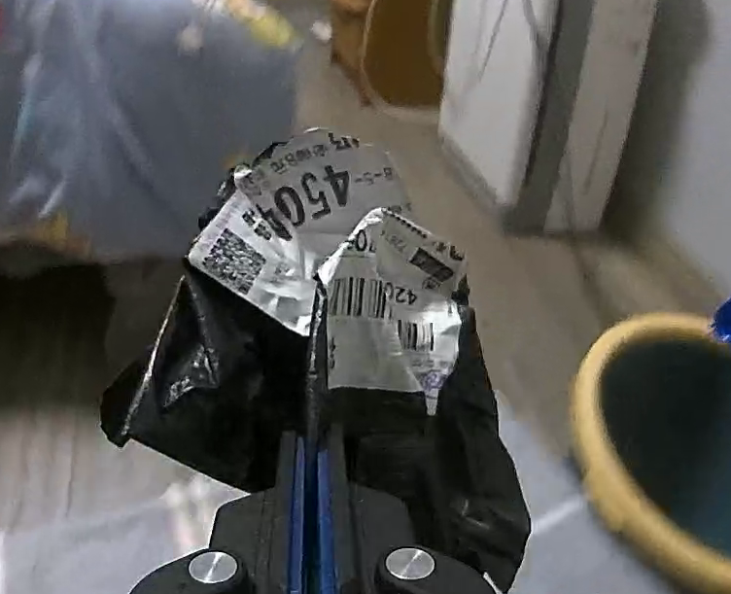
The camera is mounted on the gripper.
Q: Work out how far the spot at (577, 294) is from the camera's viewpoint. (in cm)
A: 95 cm
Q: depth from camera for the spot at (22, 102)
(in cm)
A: 51 cm
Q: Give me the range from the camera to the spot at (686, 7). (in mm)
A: 856 mm
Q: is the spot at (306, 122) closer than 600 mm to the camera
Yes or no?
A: No
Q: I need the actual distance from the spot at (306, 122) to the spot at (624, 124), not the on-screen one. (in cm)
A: 77 cm
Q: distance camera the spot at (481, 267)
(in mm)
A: 989 mm
